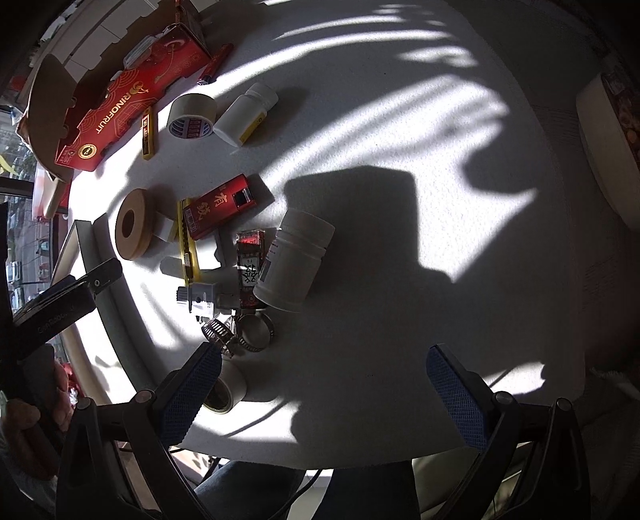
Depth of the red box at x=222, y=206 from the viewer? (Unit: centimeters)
About 19.7 centimeters.
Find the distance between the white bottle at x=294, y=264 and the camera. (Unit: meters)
About 0.170 meters.
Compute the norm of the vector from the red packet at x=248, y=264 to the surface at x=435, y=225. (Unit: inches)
About 6.2 inches.
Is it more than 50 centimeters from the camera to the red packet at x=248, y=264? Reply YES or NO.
NO.
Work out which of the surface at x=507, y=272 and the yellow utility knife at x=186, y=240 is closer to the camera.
The surface at x=507, y=272.
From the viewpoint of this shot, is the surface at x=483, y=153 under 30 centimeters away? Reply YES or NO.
YES.
